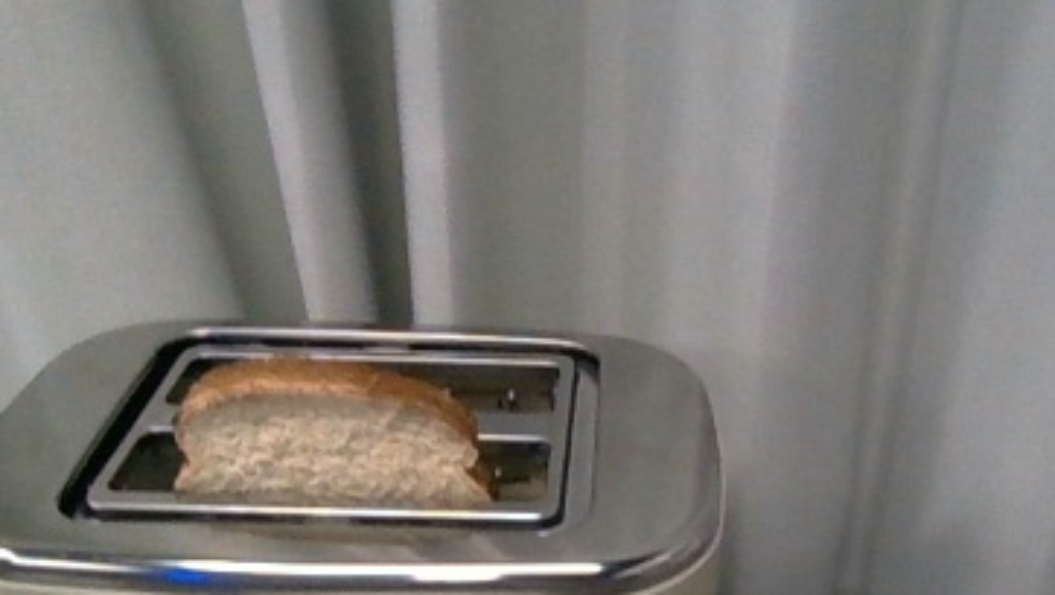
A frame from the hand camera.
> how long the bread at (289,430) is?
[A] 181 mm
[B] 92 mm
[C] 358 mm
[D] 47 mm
B
